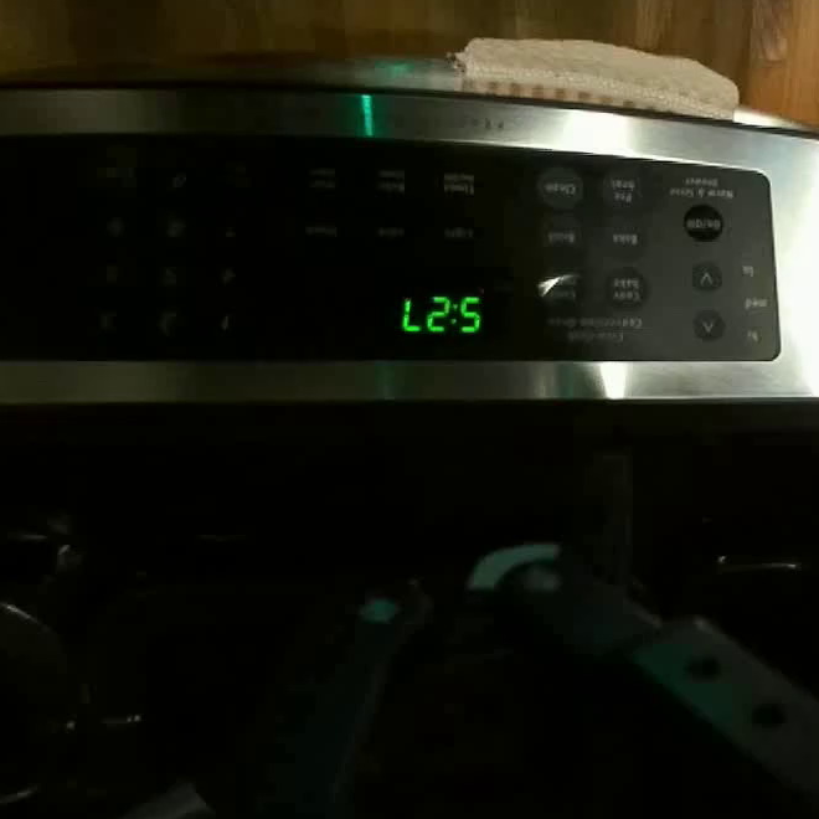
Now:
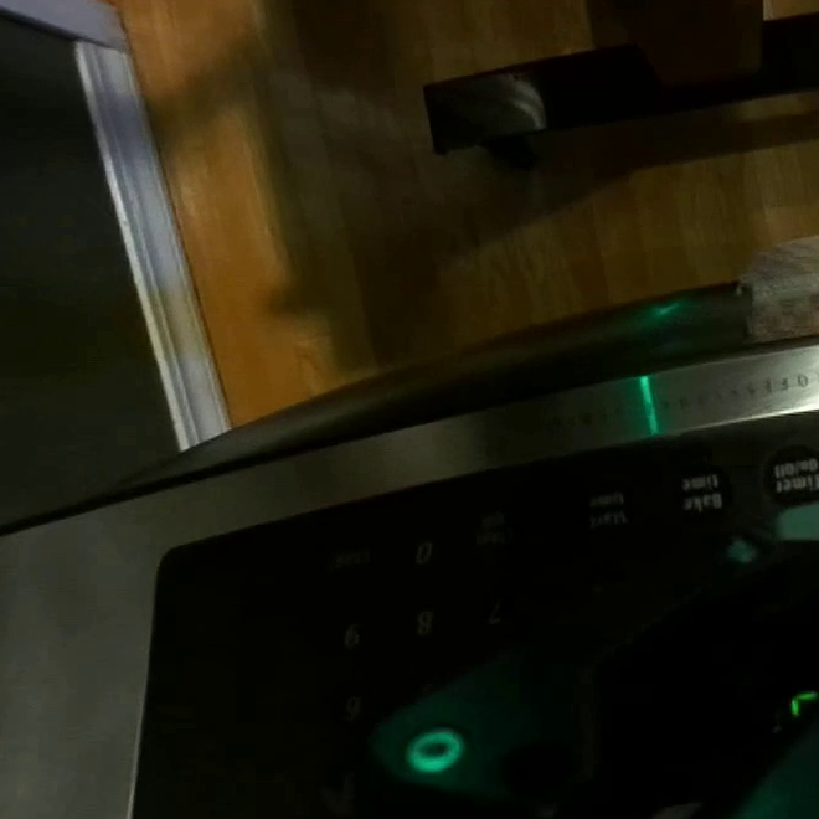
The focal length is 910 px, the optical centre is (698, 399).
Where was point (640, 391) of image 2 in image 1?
[362, 104]
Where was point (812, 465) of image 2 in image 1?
[470, 178]
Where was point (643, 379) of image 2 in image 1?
[366, 96]
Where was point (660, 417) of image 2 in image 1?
[373, 124]
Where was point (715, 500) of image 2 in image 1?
[400, 187]
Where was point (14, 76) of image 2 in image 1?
out of view
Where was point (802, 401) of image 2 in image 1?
[475, 136]
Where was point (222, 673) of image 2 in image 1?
[3, 233]
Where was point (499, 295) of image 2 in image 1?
[228, 32]
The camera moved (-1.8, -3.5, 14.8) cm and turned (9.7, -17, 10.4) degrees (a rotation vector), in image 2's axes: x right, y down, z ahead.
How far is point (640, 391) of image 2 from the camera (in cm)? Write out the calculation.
Same point in image 1: (362, 104)
Lens distortion: small
Corrected for the turn = (362, 104) rotated by (-9.7, 17, -10.4) degrees = (622, 316)
Shift in y = 316 − 391 = -75 px
Pixels from centre = 316 − 399 = -83 px
Depth = (focal length × move down − pixels from centre × move ahead) ÷ shift = (910 × (-3.5) − (-83) × 14.8) ÷ (-75) = (-3185 − (-1228.4)) ÷ (-75) = -1956.6 ÷ (-75) = 26.1 cm
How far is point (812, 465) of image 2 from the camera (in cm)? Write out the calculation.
Same point in image 1: (470, 178)
Lens distortion: small
Corrected for the turn = (470, 178) rotated by (-9.7, 17, -10.4) degrees = (726, 359)
Shift in y = 359 − 465 = -106 px
Pixels from centre = 359 − 399 = -40 px
Depth = (focal length × move down − pixels from centre × move ahead) ÷ shift = (910 × (-3.5) − (-40) × 14.8) ÷ (-106) = (-3185 − (-592)) ÷ (-106) = -2593 ÷ (-106) = 24.5 cm
